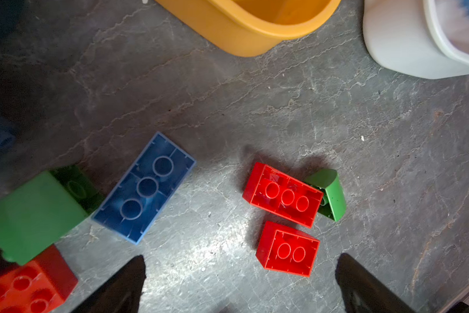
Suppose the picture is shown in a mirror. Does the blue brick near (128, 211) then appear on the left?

no

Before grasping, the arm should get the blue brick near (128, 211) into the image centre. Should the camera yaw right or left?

left

